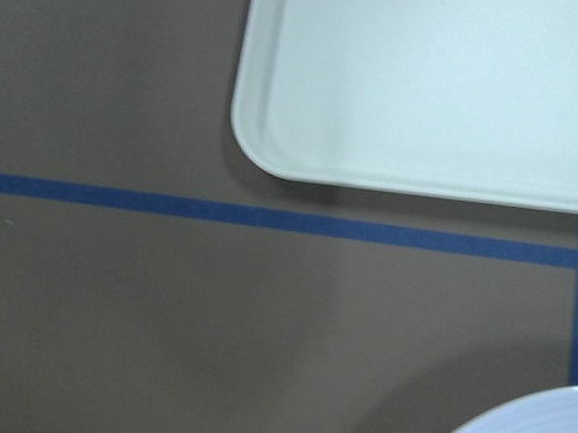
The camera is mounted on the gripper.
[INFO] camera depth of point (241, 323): 28.3cm
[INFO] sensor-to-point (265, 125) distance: 30.4cm
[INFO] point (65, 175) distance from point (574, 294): 26.9cm
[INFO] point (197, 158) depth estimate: 30.5cm
